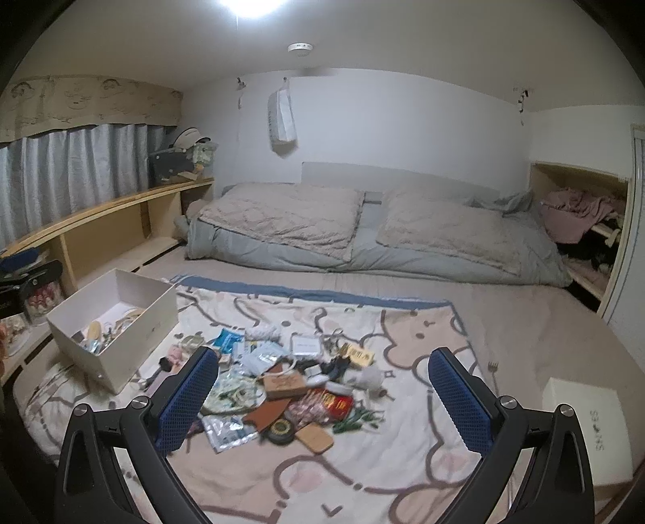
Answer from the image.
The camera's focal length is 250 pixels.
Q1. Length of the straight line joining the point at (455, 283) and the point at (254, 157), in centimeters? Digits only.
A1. 122

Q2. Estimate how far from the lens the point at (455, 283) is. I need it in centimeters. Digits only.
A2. 91

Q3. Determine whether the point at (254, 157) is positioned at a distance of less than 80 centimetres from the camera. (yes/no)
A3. no

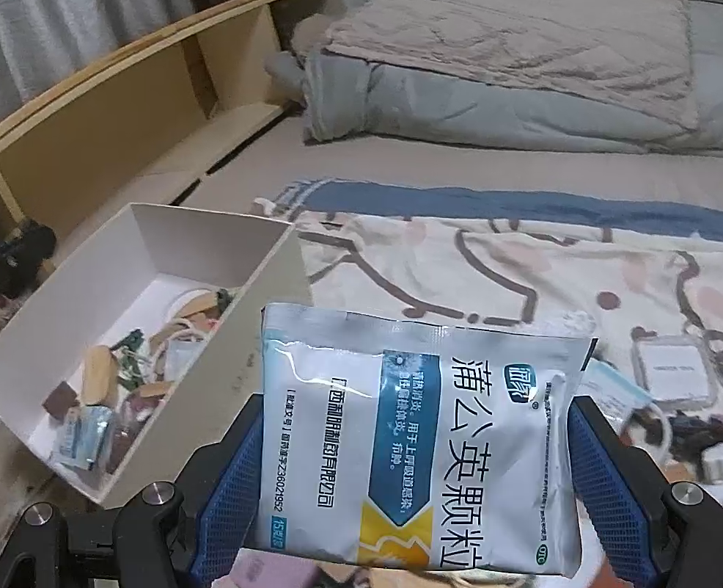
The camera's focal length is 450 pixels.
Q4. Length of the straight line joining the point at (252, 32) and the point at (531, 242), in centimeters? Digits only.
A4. 84

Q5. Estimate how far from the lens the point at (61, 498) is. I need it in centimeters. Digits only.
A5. 35

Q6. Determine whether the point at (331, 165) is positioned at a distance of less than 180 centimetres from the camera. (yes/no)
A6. yes

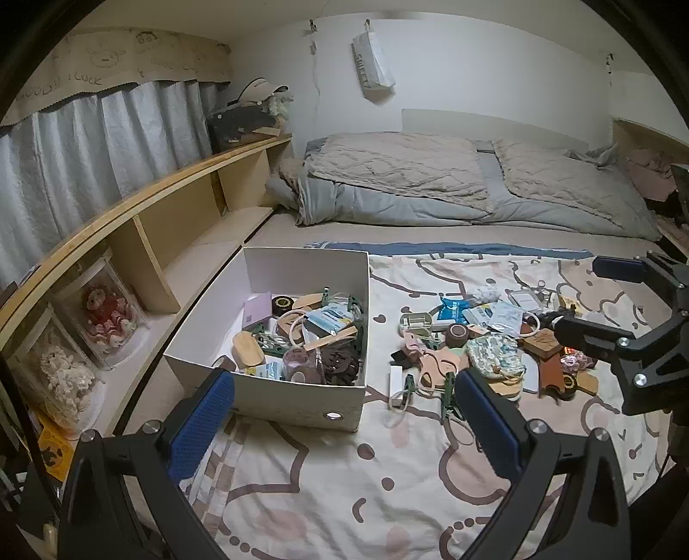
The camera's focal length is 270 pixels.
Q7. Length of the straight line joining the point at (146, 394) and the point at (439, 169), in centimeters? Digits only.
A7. 112

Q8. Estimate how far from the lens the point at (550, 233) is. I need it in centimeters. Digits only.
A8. 77

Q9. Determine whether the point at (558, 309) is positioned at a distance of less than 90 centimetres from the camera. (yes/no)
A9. yes

